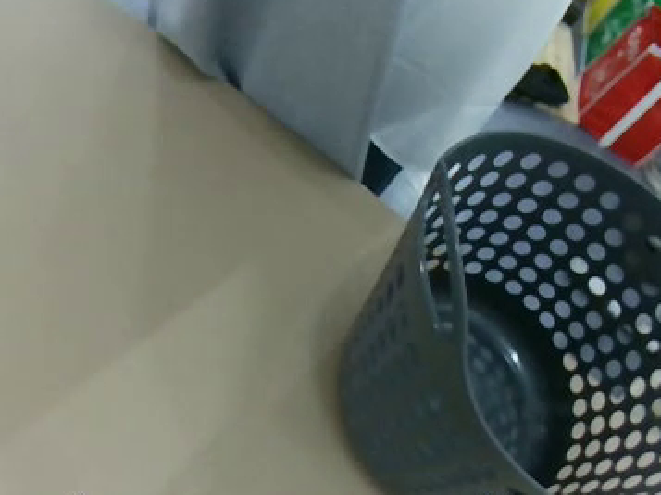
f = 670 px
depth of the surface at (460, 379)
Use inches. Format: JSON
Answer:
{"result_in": 11.9}
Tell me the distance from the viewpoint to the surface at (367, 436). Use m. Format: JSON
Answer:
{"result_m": 0.440}
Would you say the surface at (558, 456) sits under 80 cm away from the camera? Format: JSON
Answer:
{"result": true}
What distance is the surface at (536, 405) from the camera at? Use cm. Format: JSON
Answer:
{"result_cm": 54.3}
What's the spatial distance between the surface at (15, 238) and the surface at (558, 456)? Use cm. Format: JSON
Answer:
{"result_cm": 46.8}
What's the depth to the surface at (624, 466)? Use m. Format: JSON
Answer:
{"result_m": 0.450}
